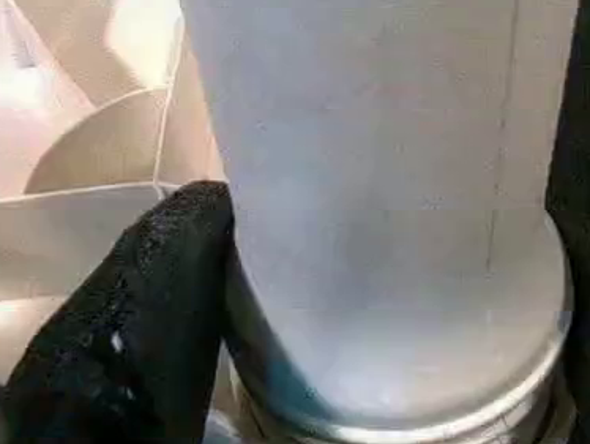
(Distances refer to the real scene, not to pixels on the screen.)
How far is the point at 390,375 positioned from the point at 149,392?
2.6 centimetres

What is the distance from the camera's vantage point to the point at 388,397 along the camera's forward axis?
0.239 feet

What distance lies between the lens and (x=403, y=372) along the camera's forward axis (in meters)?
0.07

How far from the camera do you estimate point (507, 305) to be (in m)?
0.07

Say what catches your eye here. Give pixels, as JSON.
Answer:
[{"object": "leg", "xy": [374, 65]}]

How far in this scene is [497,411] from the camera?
0.241ft

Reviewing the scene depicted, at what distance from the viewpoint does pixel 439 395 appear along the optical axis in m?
0.07

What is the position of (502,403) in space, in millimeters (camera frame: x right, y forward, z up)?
(24, 73, -21)

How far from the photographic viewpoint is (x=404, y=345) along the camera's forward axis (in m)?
0.07

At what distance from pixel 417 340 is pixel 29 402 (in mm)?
40

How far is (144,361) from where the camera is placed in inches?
2.61

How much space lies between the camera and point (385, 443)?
0.07 metres

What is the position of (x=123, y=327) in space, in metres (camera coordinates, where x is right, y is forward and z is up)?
(-0.017, 0.067, -0.011)
